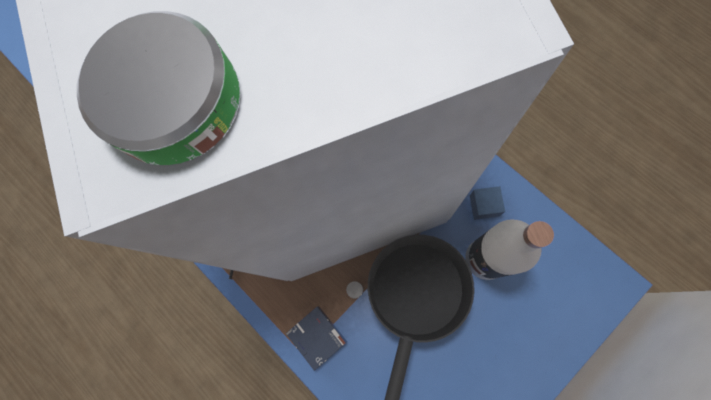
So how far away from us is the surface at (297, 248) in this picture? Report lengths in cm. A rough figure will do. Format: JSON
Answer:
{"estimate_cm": 55}
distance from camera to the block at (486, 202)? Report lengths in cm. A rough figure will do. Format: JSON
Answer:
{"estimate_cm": 78}
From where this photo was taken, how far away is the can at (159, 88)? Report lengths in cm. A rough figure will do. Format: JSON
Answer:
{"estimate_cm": 24}
